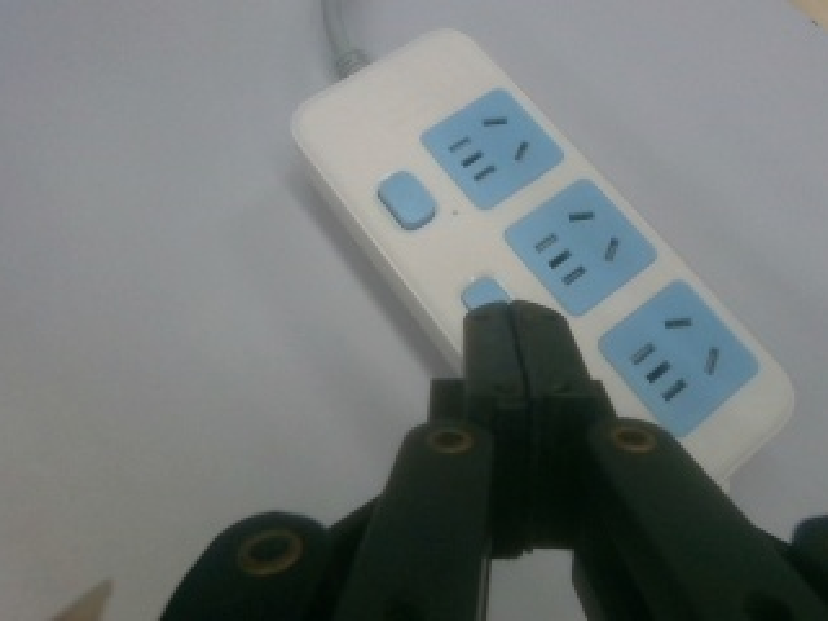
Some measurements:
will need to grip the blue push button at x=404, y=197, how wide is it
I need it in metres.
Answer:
0.013 metres
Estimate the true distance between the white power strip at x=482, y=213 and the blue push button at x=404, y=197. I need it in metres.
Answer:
0.024 metres
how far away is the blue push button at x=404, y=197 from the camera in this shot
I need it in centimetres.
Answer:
16.9 centimetres
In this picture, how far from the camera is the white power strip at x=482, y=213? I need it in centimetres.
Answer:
17.0 centimetres
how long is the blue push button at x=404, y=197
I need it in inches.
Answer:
0.7 inches
